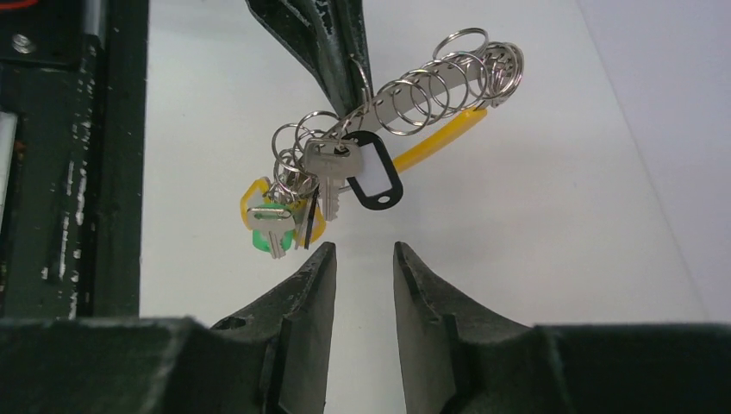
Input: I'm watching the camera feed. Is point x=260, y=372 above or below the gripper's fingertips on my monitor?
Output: Below
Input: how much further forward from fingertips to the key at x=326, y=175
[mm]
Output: 32 mm
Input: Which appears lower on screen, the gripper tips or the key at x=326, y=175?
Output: The gripper tips
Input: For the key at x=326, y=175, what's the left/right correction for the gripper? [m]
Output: Left: 0.016 m
